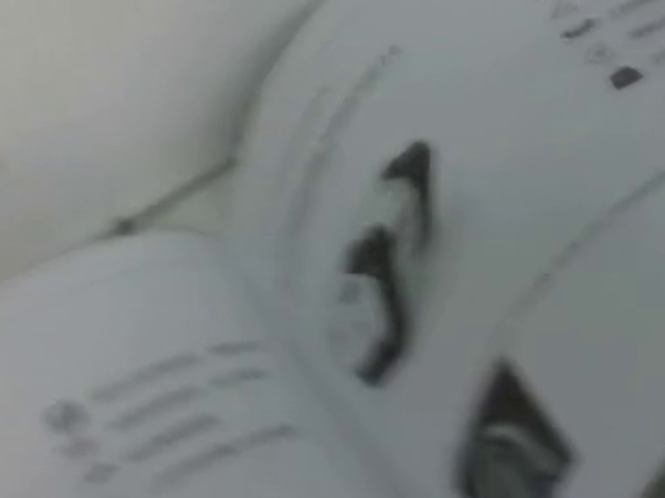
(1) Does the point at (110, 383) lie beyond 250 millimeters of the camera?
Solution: Yes.
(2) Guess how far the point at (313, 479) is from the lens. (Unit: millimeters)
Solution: 351 millimeters.
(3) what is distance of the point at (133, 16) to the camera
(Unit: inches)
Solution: 14.5 inches.
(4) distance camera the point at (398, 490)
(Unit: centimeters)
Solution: 35.5 centimeters.
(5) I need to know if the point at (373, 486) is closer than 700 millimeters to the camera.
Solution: Yes.
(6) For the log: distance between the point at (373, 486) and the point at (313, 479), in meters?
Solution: 0.017 meters.
